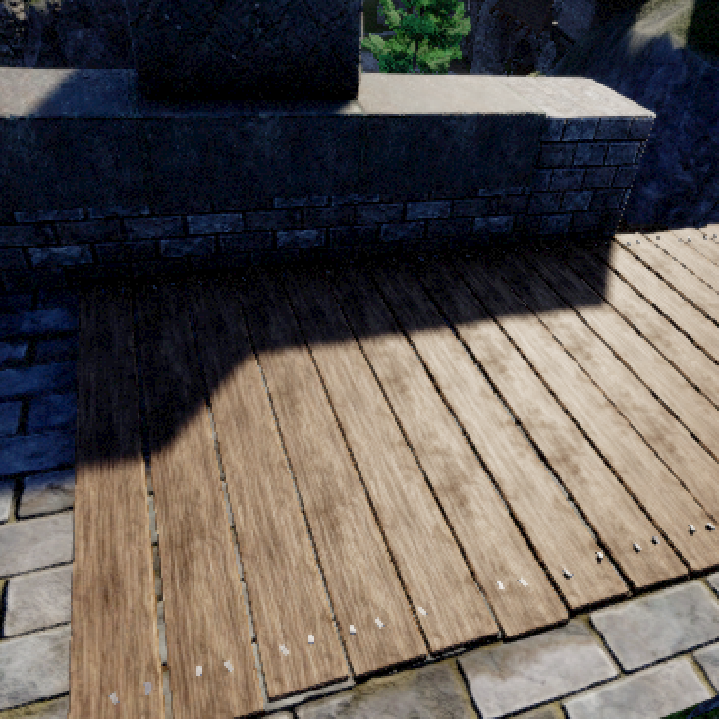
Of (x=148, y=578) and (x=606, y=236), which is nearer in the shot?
(x=148, y=578)

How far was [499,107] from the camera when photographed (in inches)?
177

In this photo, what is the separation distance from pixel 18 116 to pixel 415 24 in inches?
813

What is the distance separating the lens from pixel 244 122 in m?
3.97

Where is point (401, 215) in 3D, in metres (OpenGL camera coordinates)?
(0.33, 1.03, -4.65)

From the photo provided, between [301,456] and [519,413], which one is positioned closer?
[301,456]

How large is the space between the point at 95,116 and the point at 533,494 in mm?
3149

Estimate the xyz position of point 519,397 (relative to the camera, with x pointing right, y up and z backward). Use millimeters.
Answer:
(937, -230, -3557)

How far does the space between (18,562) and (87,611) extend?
16.7 inches

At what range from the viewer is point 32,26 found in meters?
19.8

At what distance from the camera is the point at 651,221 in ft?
49.9

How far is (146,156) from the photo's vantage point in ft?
12.9

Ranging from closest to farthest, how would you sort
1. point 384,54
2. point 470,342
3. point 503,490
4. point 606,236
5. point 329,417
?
point 503,490 < point 329,417 < point 470,342 < point 606,236 < point 384,54

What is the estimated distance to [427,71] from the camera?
2399 centimetres

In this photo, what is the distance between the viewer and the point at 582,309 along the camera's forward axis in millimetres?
4356

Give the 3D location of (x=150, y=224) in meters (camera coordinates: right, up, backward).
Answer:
(-1.30, 0.83, -4.19)

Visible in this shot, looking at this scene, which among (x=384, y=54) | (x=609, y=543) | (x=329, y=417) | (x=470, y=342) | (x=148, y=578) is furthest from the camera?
(x=384, y=54)

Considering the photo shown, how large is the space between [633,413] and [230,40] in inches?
127

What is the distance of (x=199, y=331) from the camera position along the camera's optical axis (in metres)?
3.91

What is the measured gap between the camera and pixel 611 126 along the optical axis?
469cm

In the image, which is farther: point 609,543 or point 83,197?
point 83,197

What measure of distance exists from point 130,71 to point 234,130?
1.03 meters

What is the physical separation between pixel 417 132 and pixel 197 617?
3287 millimetres
